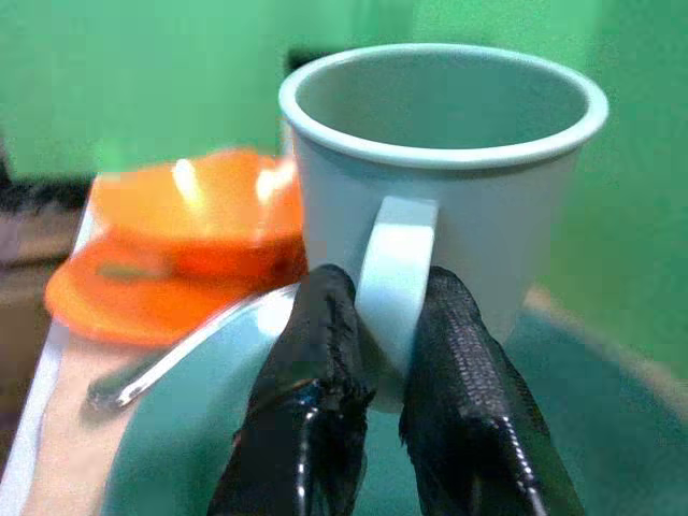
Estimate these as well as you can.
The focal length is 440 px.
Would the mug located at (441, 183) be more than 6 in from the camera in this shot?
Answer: no
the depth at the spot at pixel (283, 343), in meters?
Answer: approx. 0.069 m
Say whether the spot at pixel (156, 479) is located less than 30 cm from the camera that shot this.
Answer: yes
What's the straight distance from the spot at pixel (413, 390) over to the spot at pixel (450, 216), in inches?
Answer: approx. 1.4 in
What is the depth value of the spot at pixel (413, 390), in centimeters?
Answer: approx. 7.1 cm
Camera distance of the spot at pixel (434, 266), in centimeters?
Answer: approx. 8.9 cm
